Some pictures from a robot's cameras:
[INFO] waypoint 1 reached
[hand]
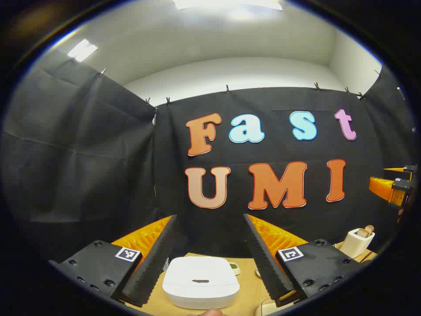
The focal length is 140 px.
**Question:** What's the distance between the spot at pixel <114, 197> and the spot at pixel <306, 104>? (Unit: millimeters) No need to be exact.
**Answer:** 1427

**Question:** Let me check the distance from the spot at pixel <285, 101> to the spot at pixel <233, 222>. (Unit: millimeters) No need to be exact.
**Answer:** 991

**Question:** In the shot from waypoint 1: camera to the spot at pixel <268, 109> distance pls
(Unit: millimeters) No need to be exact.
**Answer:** 858

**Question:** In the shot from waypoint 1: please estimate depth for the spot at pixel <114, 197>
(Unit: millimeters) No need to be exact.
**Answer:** 659

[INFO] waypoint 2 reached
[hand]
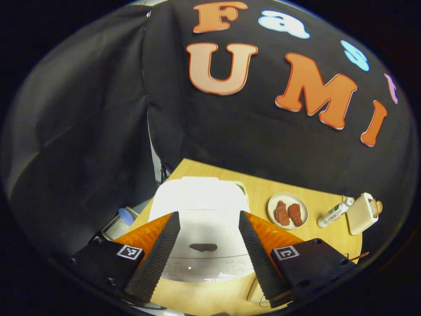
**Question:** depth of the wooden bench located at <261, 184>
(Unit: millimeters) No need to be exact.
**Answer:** 634

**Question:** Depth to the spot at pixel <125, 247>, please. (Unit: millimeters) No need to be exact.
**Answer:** 63

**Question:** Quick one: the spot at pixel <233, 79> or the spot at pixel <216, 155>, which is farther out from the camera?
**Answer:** spot at pixel <216, 155>

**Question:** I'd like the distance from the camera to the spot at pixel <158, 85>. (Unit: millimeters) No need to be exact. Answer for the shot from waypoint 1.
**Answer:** 1868

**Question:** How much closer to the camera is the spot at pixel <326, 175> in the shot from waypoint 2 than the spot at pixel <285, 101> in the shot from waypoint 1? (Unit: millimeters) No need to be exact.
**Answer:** 280

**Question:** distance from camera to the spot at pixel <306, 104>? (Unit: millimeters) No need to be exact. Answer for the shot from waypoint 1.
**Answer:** 751

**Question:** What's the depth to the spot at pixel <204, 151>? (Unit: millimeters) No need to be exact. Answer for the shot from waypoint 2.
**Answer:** 827

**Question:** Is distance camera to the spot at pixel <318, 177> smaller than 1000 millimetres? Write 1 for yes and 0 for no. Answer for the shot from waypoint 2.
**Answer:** 1

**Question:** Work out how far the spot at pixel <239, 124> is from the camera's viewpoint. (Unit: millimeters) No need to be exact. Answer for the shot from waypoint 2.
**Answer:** 631

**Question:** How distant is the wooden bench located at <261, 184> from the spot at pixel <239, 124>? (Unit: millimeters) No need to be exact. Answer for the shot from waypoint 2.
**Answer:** 341

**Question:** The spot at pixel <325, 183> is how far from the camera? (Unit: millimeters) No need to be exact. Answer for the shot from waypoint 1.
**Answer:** 602

